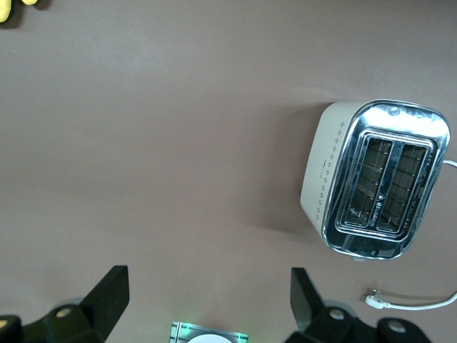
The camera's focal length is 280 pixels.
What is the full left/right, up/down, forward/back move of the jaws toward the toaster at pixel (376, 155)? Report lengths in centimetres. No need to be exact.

Looks like 25 cm to the right, 5 cm up and 28 cm forward.

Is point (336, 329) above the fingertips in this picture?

No.

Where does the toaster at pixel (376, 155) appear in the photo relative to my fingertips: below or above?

In the photo, the toaster at pixel (376, 155) is above the fingertips.

